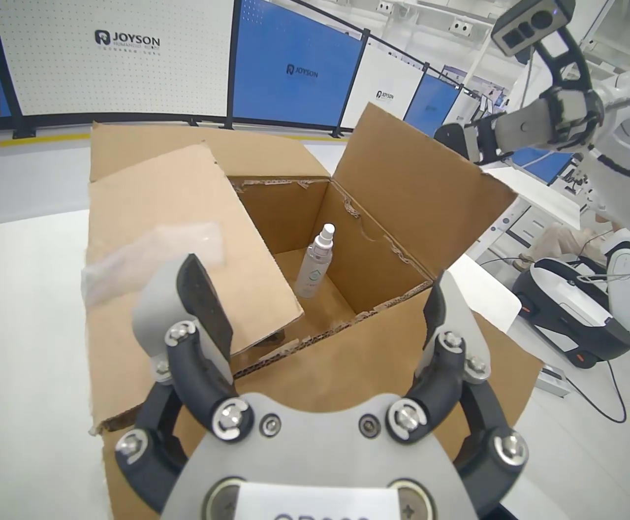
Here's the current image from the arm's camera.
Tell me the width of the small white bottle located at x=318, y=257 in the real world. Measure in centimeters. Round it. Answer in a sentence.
The real-world width of the small white bottle located at x=318, y=257 is close to 4 cm.
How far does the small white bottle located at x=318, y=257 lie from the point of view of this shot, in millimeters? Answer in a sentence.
Along the camera's viewing axis, the small white bottle located at x=318, y=257 is 321 mm out.
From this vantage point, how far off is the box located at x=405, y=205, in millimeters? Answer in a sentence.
Seen from the camera, the box located at x=405, y=205 lies at a depth of 288 mm.
